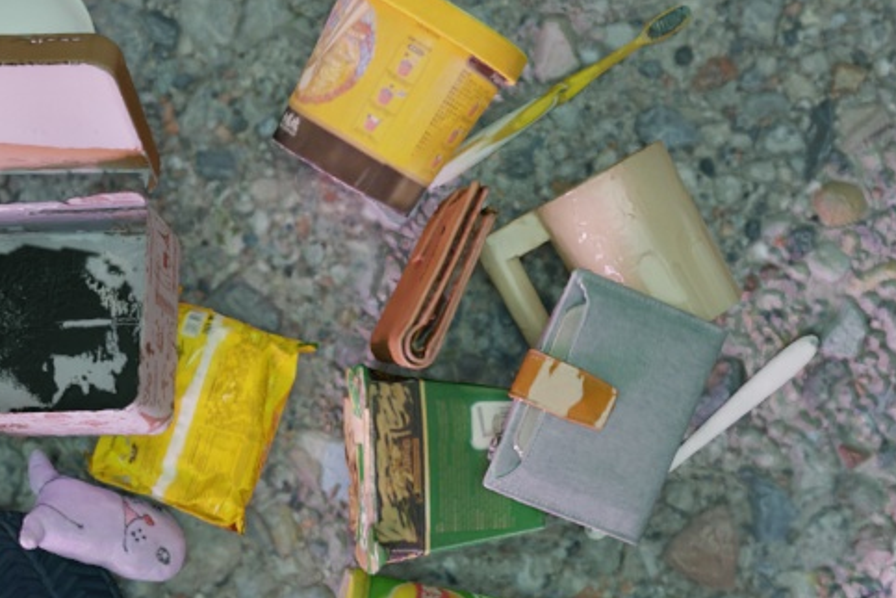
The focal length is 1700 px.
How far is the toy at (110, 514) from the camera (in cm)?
101.8
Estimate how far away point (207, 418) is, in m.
1.005
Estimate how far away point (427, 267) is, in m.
0.947
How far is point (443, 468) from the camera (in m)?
0.932
